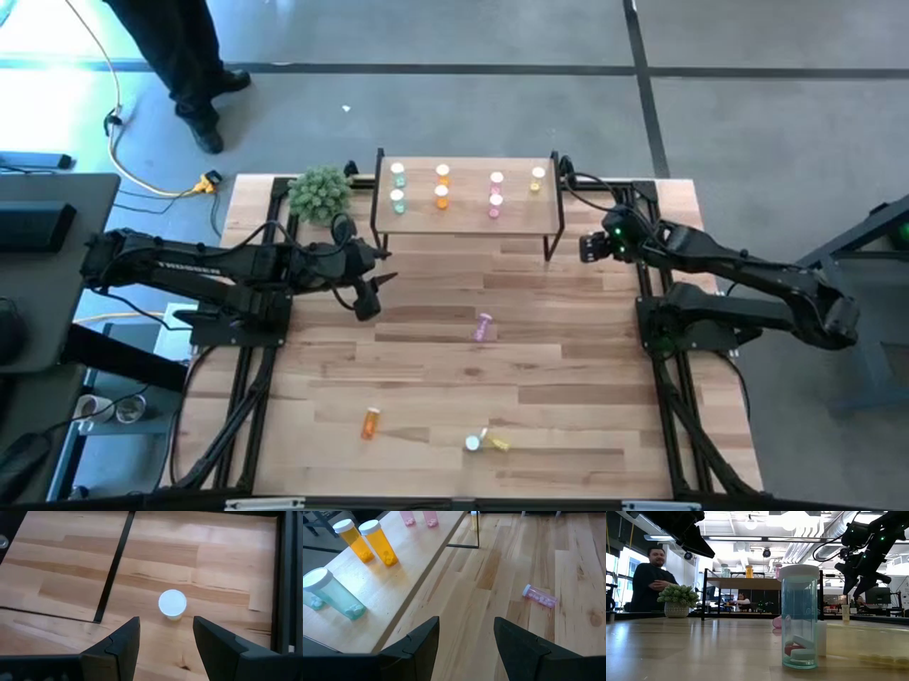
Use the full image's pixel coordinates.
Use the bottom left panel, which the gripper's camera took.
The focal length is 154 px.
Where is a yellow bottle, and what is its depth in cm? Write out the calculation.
Position in the image: (172, 603)
Edge pixels: (166, 616), (178, 590)
Span in pixels = √((178 - 166)² + (616 - 590)²) = 29 px
Actual span ≈ 2.7 cm
Depth = focal length × actual span / span in pixels = 154 × 2.7 / 29 = 14.3 cm
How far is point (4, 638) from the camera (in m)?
0.23
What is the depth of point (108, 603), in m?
0.22
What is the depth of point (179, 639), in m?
0.20
